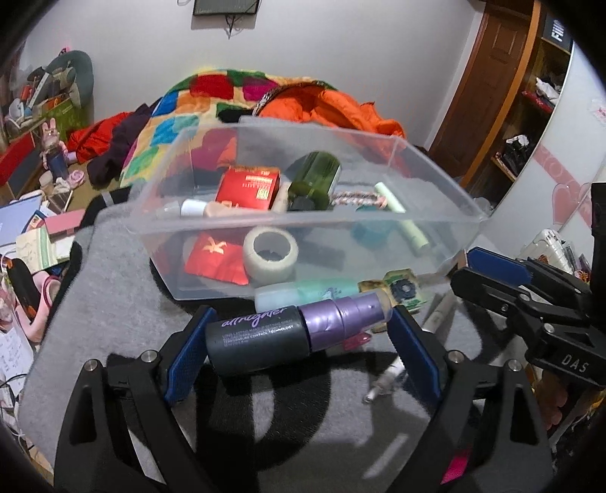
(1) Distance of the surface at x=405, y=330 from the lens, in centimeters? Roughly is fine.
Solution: 9 cm
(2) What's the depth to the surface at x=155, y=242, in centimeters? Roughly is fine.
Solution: 11 cm
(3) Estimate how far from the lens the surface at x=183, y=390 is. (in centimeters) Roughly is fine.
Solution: 7 cm
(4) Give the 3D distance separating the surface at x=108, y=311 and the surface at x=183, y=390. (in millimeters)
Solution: 118 mm
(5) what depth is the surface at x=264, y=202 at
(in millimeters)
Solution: 209 mm
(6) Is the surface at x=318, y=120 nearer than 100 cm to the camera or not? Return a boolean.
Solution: true
